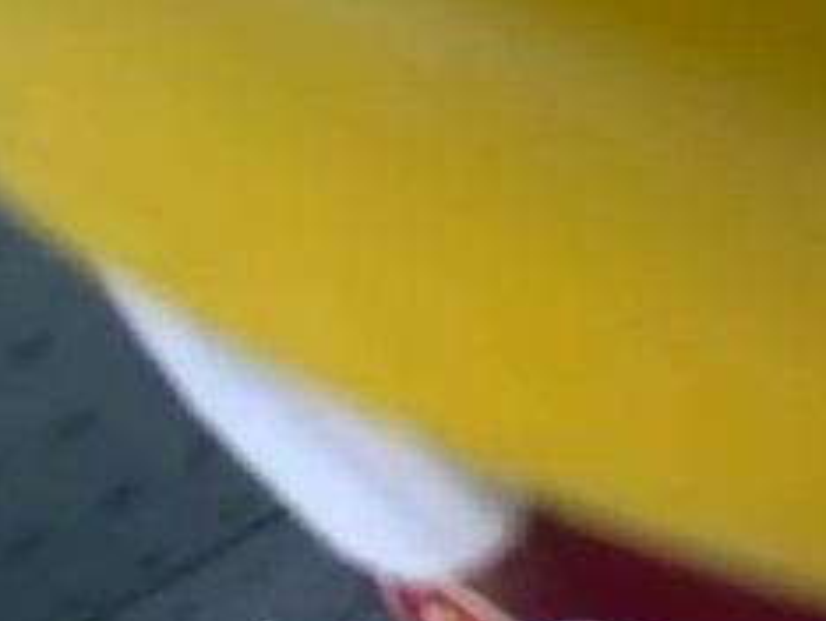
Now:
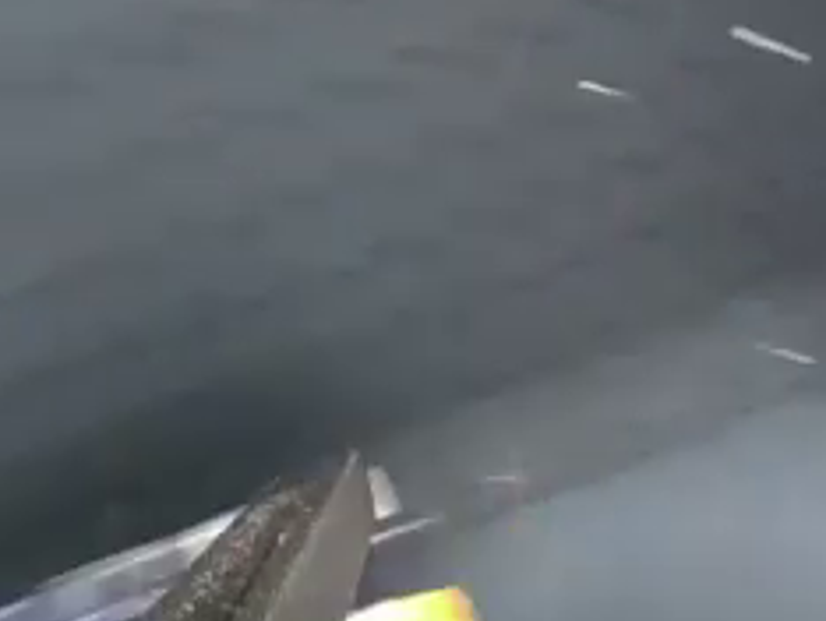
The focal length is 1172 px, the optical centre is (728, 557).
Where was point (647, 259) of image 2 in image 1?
[187, 442]
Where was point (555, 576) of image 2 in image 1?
out of view
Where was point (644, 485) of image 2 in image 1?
out of view
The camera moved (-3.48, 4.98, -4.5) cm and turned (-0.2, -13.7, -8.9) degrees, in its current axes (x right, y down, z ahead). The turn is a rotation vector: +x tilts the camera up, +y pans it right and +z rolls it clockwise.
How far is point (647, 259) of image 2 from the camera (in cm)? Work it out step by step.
Match in image 1: (187, 442)
Lens distortion: small
Without the rotation = (187, 442) rotated by (0.2, 13.7, 8.9) degrees = (519, 391)
Shift in y = 391 − 259 = 132 px
Pixels from centre = 391 − 557 = -166 px
Depth = (focal length × move down − pixels from centre × move ahead) ÷ shift = (1172 × 4.98 − (-166) × (-4.5)) ÷ 132 = (5836.56 − 747) ÷ 132 = 5089.56 ÷ 132 = 38.6 cm
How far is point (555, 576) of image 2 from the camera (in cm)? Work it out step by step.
Match in image 1: out of view, so can't triangulate
Depth ≈ 40.8 cm
